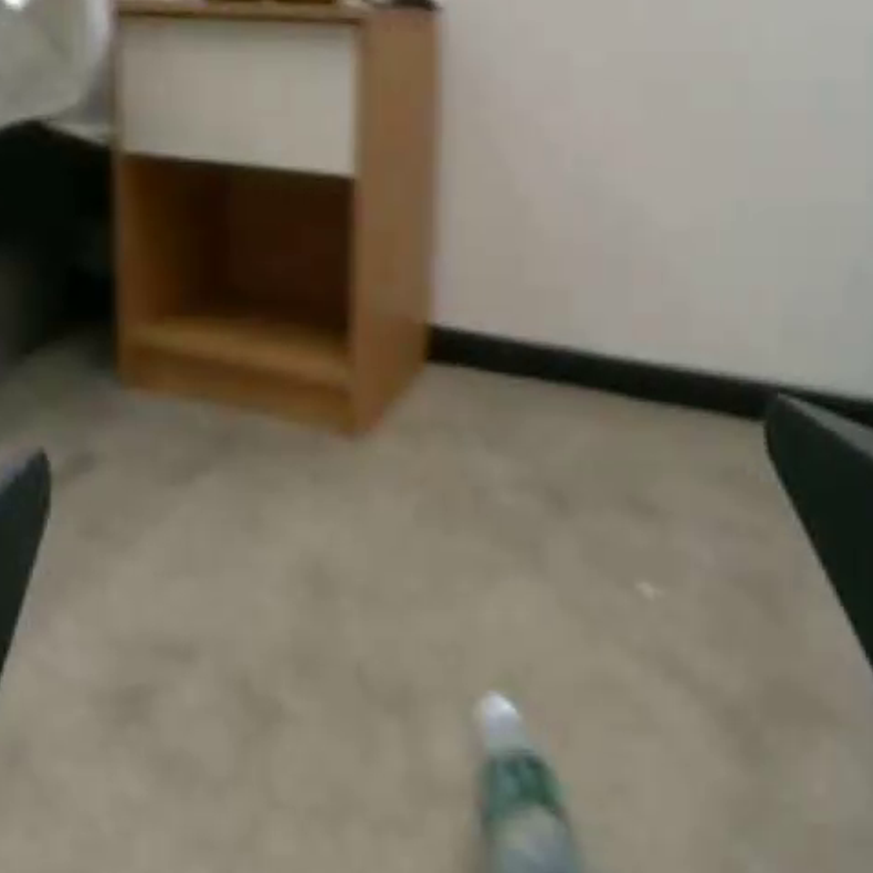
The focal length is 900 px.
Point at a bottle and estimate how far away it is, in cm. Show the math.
Position in the image: (532, 848)
Edge pixels: (483, 827), (563, 808)
Apparent span = sqrt((563 - 483)^2 + (827 - 808)^2) = 82 px
Physical span ≈ 5.2 cm
Depth = focal length * physical span / apparent span = 900 * 5.2 / 82 = 57.1 cm
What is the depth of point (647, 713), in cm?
77.1
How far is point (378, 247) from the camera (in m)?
1.250
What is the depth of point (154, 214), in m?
1.392
